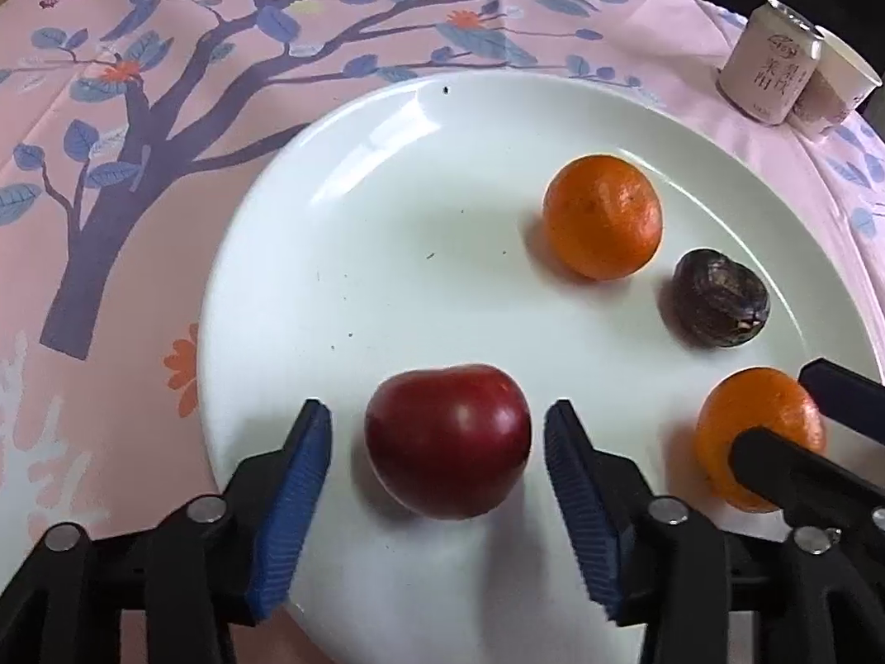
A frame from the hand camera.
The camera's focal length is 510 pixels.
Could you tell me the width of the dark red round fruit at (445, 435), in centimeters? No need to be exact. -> Side to side, the width of the dark red round fruit at (445, 435) is about 4 centimeters.
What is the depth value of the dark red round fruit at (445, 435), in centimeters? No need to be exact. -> From where the picture was taken, the dark red round fruit at (445, 435) is about 10 centimeters away.
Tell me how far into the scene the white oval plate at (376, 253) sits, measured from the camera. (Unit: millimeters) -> The range from the camera to the white oval plate at (376, 253) is 174 millimeters.
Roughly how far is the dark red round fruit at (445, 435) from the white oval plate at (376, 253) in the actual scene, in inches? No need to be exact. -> The distance from the dark red round fruit at (445, 435) to the white oval plate at (376, 253) is 3 inches.
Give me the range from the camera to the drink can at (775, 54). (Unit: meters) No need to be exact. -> In this image, the depth of the drink can at (775, 54) is roughly 0.28 meters.
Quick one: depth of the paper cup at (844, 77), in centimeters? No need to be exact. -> The depth of the paper cup at (844, 77) is 27 centimeters.
